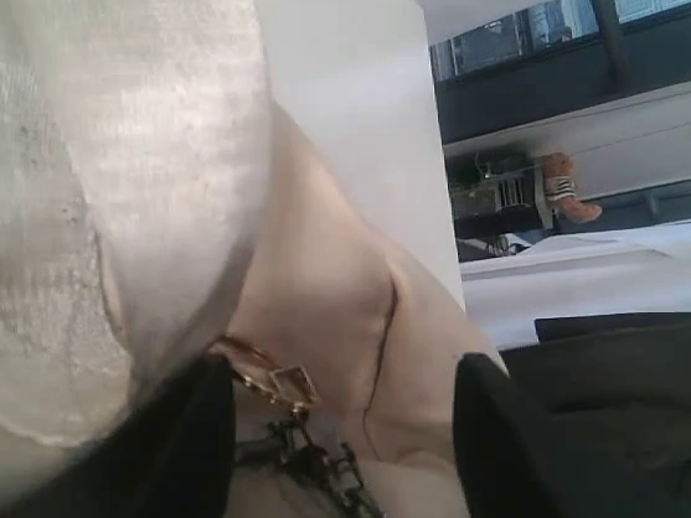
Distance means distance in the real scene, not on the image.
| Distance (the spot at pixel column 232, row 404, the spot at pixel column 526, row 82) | 1.95 metres |
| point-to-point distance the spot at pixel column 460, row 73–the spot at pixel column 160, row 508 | 2.02 metres |
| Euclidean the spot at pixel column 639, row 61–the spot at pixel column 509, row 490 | 2.06 metres |
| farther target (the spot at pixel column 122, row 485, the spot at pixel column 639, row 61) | the spot at pixel column 639, row 61 |
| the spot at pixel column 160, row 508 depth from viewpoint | 0.08 metres |
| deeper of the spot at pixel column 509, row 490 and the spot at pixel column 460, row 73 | the spot at pixel column 460, row 73 |
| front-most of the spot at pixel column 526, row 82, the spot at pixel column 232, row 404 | the spot at pixel column 232, row 404 |
